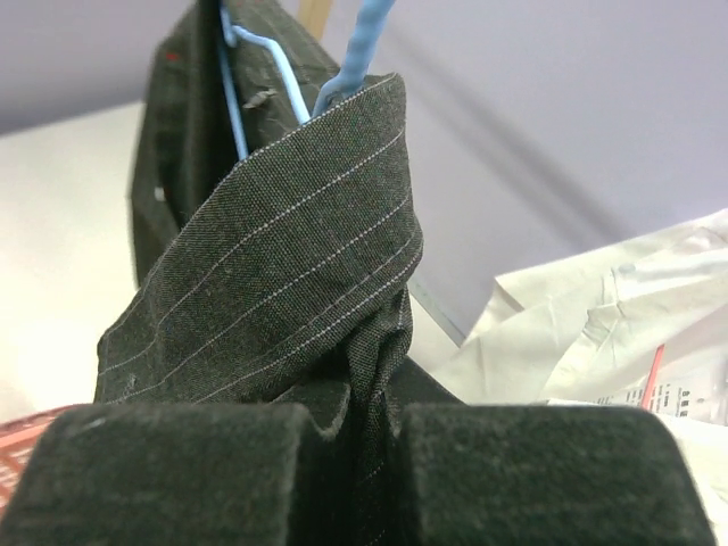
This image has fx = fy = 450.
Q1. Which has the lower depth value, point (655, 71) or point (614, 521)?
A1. Should be point (614, 521).

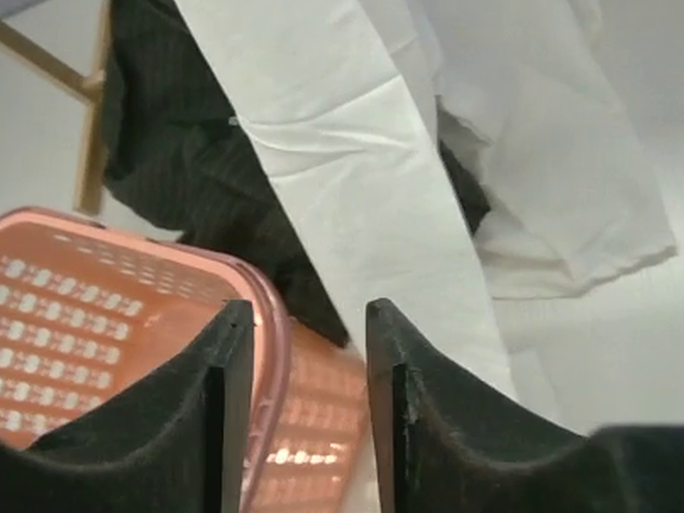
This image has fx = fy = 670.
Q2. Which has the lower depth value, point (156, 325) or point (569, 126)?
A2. Should be point (569, 126).

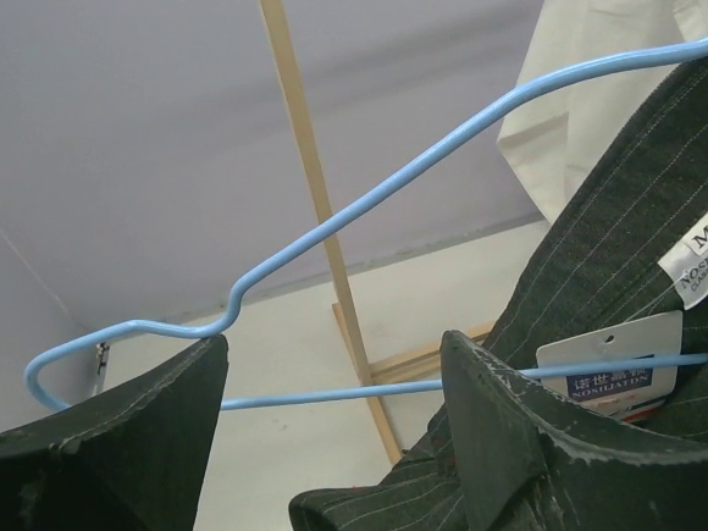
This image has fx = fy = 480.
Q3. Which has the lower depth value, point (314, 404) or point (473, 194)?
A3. Should be point (314, 404).

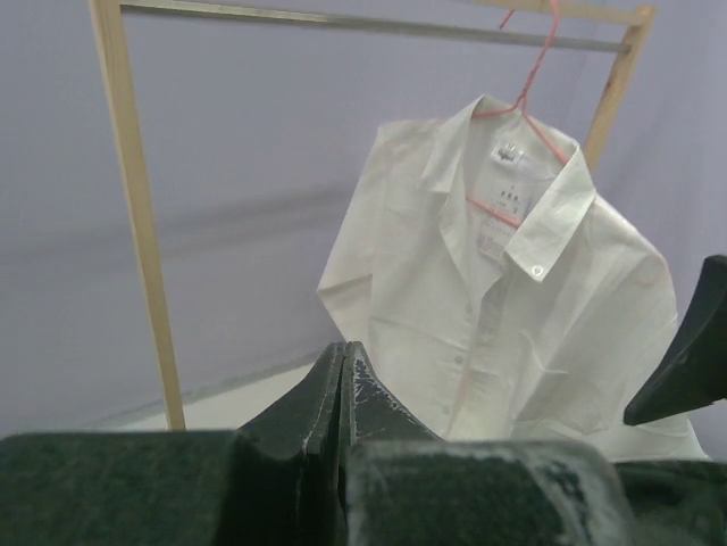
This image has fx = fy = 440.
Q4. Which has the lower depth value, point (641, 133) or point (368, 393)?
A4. Should be point (368, 393).

